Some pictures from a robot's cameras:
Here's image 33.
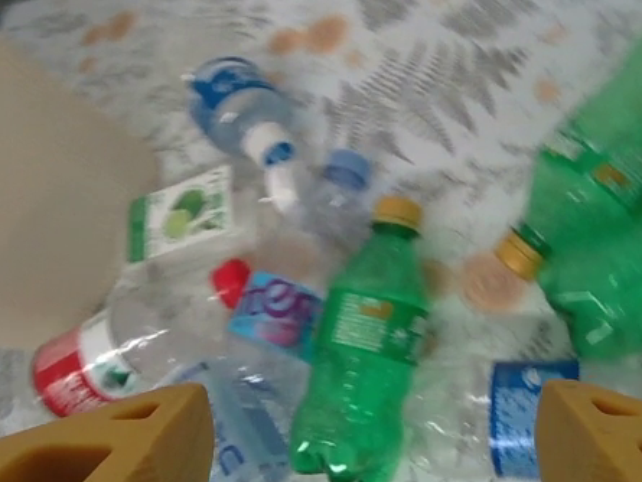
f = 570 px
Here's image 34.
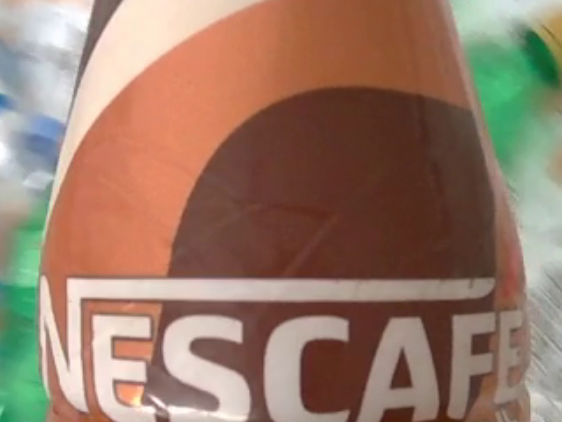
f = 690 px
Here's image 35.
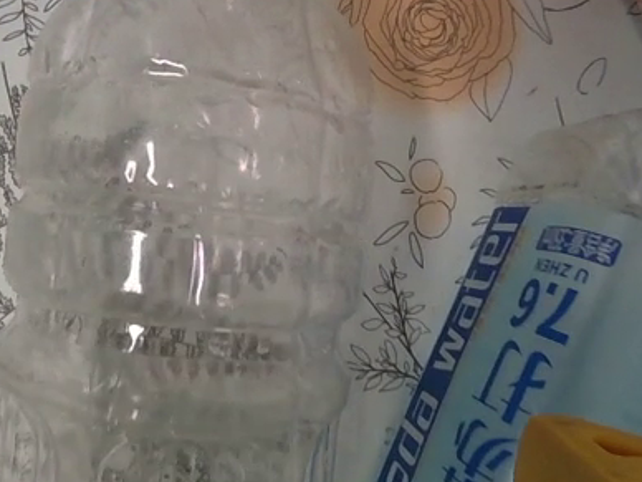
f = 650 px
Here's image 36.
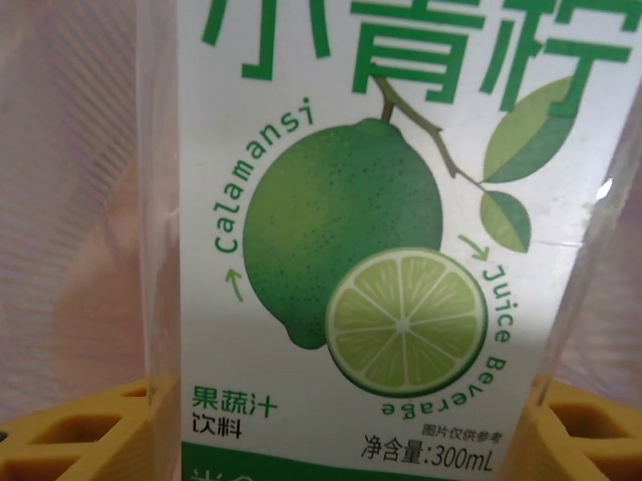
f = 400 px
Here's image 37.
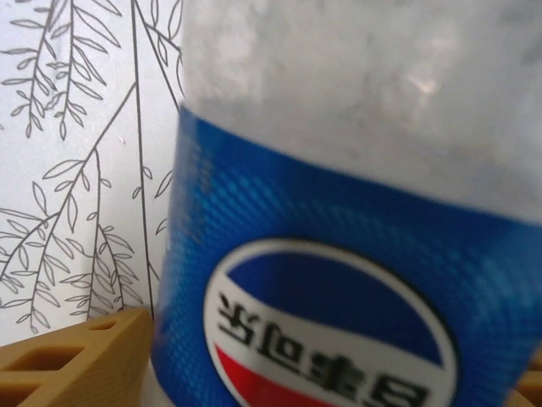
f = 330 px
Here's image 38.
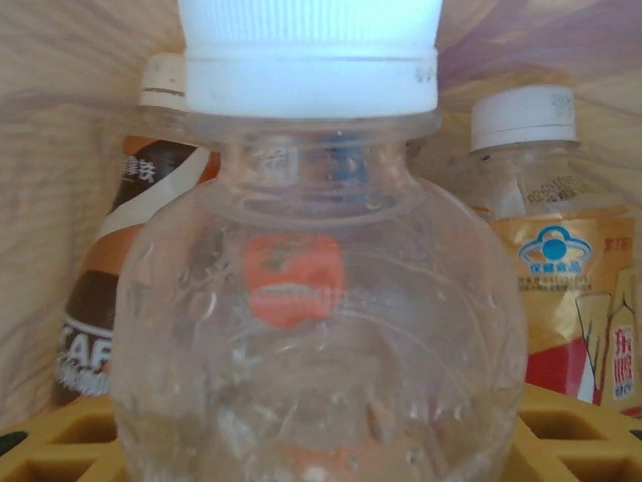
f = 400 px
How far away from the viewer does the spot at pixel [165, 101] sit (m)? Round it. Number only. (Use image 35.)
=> 0.09
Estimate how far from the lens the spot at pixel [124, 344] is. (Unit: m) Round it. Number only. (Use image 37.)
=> 0.08
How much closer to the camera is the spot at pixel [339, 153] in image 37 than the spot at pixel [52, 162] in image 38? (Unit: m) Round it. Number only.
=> 0.05
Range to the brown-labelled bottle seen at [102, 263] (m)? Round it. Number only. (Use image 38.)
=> 0.12
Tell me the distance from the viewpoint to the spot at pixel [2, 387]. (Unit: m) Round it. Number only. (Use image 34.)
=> 0.31
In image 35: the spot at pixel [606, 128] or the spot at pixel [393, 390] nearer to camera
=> spot at pixel [606, 128]
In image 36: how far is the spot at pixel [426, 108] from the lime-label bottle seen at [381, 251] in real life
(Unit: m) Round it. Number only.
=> 0.02
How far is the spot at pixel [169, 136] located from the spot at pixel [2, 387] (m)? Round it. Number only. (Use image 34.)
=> 0.29
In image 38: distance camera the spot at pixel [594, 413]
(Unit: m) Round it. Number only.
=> 0.07
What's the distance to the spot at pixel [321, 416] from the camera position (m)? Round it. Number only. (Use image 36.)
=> 0.07
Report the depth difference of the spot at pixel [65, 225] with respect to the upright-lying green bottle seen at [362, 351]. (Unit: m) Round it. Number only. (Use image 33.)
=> 0.13
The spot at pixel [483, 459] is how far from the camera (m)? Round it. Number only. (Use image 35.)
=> 0.12
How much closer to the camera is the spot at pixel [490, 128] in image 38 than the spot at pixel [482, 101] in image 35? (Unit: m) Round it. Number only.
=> 0.05
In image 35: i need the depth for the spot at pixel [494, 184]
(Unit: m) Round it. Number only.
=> 0.16
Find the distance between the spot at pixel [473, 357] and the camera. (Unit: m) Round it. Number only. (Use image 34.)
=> 0.06
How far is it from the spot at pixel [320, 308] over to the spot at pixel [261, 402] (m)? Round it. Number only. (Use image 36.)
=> 0.02
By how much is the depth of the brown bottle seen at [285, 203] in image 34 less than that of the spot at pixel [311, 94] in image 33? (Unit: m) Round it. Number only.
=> 0.39
